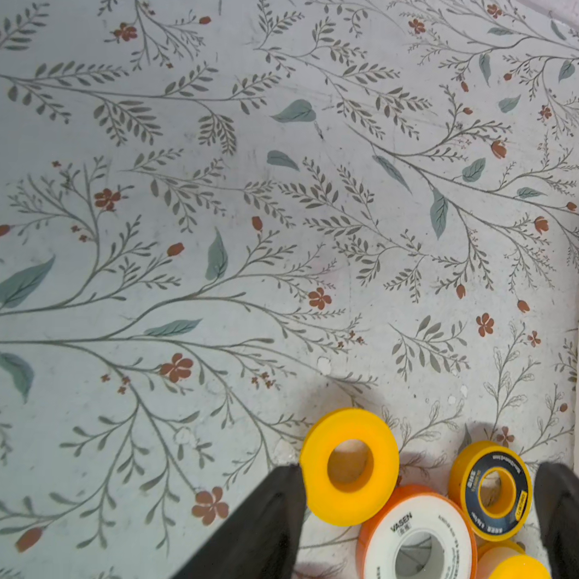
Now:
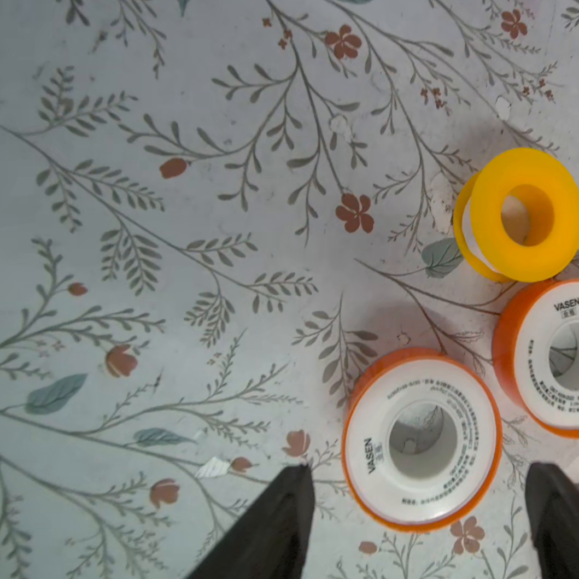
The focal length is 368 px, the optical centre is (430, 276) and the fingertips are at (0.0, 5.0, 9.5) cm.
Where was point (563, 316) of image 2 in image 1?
[400, 534]
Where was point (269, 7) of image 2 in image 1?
[106, 365]
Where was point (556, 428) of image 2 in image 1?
out of view
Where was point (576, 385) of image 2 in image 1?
out of view
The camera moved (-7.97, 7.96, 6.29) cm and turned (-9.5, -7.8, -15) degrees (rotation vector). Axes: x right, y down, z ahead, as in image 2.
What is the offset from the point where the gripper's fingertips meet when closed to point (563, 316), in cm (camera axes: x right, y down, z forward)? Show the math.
Same point in image 1: (400, 534)
Lens distortion: small
Corrected for the turn = (400, 534) rotated by (9.5, 7.8, 15) degrees = (399, 442)
Parallax in x = 399 - 563 = -164 px
Pixels from centre = 399 - 430 = -31 px
Depth = (focal length * move right - pixels from centre * move ahead) / parallax = (368 * (-7.97) - (-31) * 6.29) / (-164) = (-2932.96 - (-194.99)) / (-164) = -2737.97 / (-164) = 16.7 cm
Right of the camera = (x - centre x) * depth / focal length = (563 - 430) * 16.7 / 368 = 6.0 cm
Down from the camera = (y - centre y) * depth / focal length = (316 - 276) * 16.7 / 368 = 1.8 cm
Offset = (right, down, depth) - fingertips = (6.0, 1.8, 16.7) - (0.0, 5.0, 9.5) = (6.0, -3.2, 7.2) cm
Between the fingers? no
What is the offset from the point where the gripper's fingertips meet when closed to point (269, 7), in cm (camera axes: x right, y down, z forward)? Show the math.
Same point in image 1: (106, 365)
Lens distortion: small, but non-square pixels can throw off triangulation
Depth: about 16.5 cm
Right of the camera: about -7.2 cm
Down from the camera: about -11.3 cm
Offset = (right, down, depth) - fingertips = (-7.2, -11.3, 16.5) - (0.0, 5.0, 9.5) = (-7.2, -16.3, 7.0) cm
Between the fingers? no
